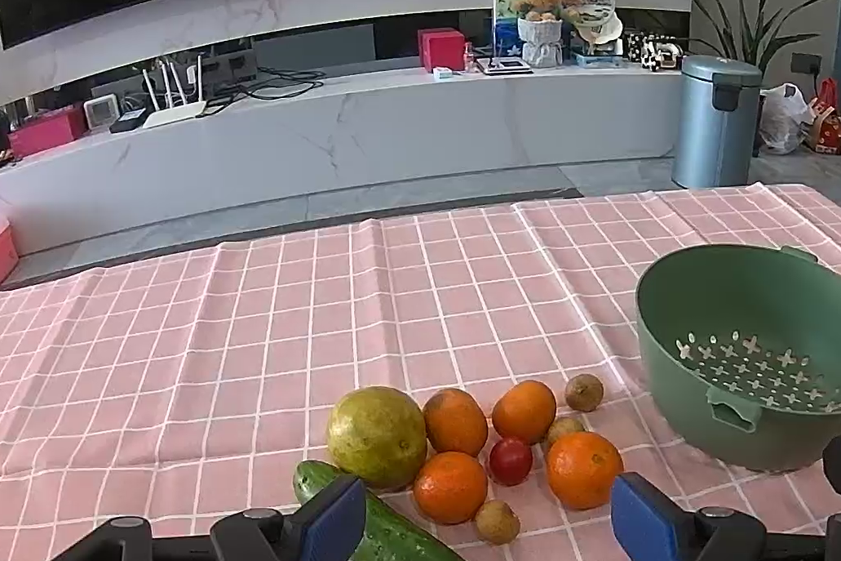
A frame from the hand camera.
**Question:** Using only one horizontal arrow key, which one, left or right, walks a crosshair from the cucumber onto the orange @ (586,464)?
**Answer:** right

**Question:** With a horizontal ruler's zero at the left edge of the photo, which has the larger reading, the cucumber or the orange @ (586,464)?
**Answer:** the orange

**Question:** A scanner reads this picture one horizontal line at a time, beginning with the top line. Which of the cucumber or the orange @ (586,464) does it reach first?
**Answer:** the orange

